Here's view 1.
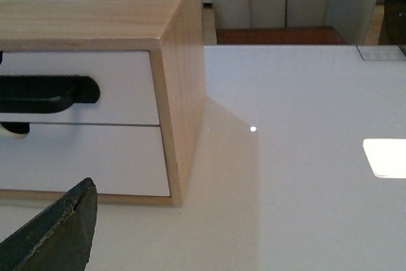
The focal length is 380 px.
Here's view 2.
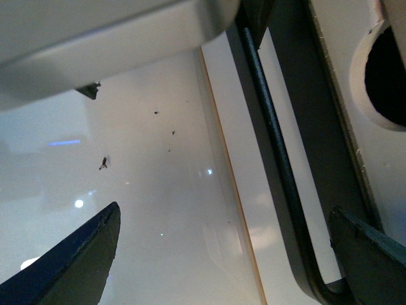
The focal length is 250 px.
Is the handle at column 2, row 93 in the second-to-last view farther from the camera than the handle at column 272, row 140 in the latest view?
Yes
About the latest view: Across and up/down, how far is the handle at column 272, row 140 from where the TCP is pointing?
Right: 2.0 centimetres, up: 2.3 centimetres
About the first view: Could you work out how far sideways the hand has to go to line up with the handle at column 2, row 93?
Left: 21.1 centimetres
